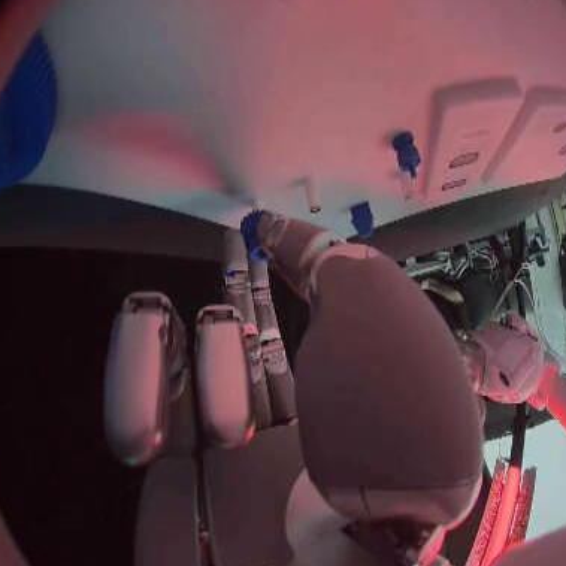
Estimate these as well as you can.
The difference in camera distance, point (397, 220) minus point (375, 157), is 11 centimetres.
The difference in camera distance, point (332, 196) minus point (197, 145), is 7 centimetres.
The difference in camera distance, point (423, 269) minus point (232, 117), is 119 centimetres.
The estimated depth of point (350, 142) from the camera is 10 centimetres.
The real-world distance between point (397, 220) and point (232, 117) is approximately 22 centimetres.
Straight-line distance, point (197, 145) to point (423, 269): 160 centimetres.
